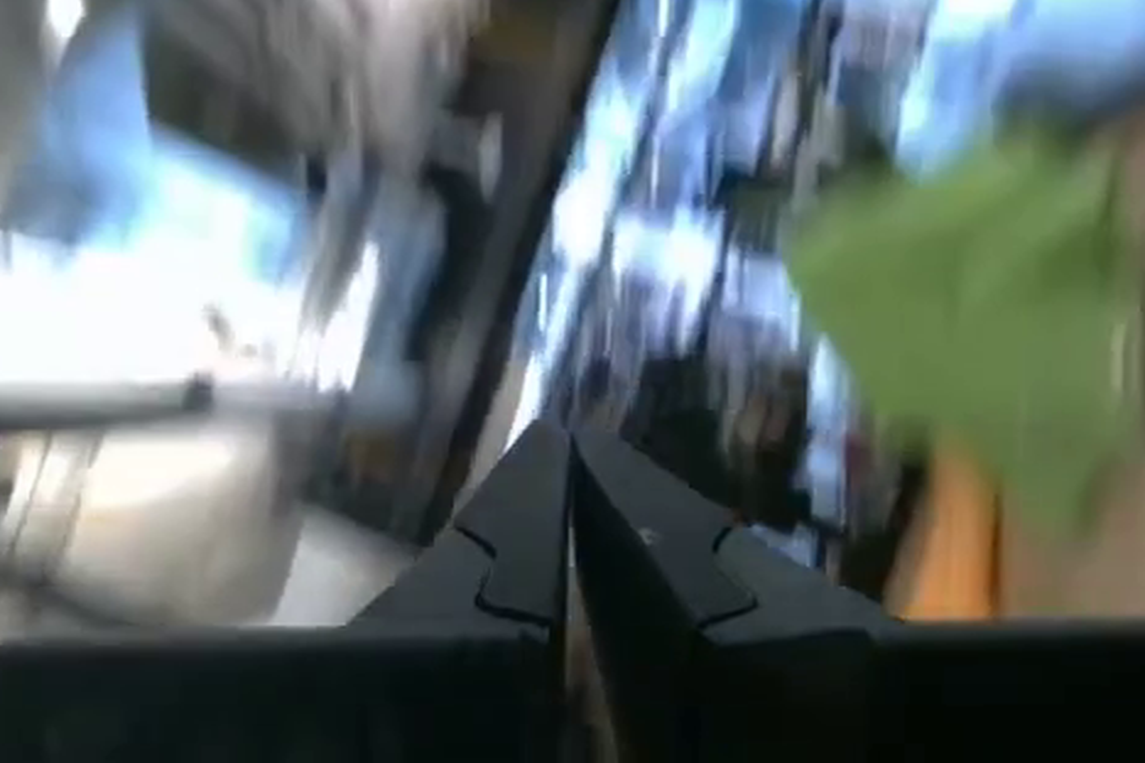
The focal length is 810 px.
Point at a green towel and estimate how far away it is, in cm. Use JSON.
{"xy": [967, 276], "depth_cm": 47.9}
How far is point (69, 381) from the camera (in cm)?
211.9
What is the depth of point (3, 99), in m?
2.097
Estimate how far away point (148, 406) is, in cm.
242.5
